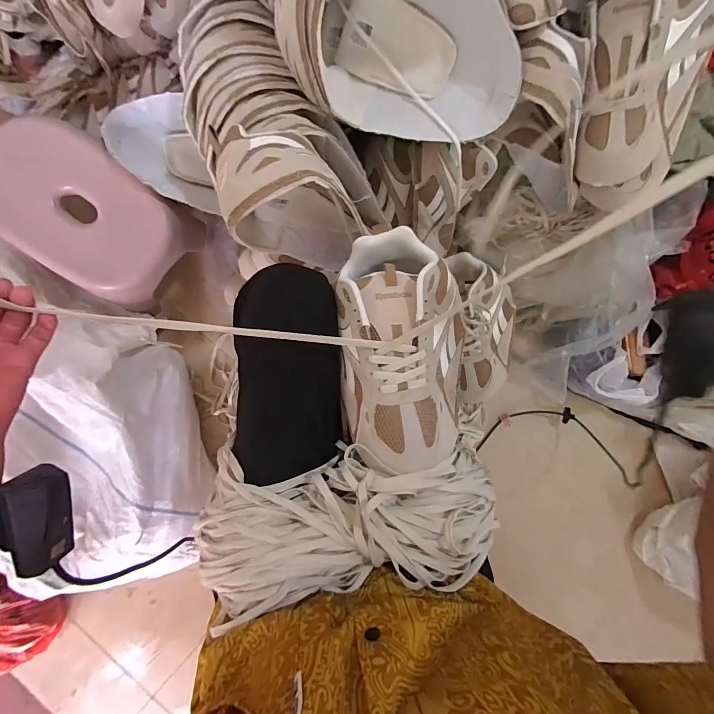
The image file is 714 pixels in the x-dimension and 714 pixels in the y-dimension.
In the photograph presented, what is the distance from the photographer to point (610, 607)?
762 mm

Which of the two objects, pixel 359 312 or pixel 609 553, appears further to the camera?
pixel 609 553

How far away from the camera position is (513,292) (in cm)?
65.4

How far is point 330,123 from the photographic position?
1.455 ft

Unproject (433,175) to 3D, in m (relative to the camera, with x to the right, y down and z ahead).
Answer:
(0.105, -0.251, 0.497)

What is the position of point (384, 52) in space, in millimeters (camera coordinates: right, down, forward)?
(34, -369, 436)

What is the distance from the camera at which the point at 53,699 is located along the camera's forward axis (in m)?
0.691

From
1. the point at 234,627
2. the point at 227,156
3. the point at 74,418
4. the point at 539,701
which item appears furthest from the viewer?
the point at 74,418

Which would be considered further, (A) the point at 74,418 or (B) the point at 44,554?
(A) the point at 74,418

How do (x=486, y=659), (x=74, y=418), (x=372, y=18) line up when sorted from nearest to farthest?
(x=486, y=659), (x=372, y=18), (x=74, y=418)

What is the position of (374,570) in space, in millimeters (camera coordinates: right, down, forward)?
(17, 213, 358)

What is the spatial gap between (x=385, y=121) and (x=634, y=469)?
2.659 ft

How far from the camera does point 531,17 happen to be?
398mm

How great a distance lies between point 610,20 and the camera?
439mm

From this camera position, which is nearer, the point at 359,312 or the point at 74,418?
the point at 359,312

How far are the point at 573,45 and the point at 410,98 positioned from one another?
0.193 meters

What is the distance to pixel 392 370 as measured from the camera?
1.187 feet

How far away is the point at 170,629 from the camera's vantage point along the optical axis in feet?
2.370

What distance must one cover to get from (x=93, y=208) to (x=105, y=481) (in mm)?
434

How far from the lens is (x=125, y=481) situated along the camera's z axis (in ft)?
1.867

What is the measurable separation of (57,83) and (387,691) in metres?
0.987

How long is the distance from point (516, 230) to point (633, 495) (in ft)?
1.961

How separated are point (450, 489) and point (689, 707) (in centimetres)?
19.3
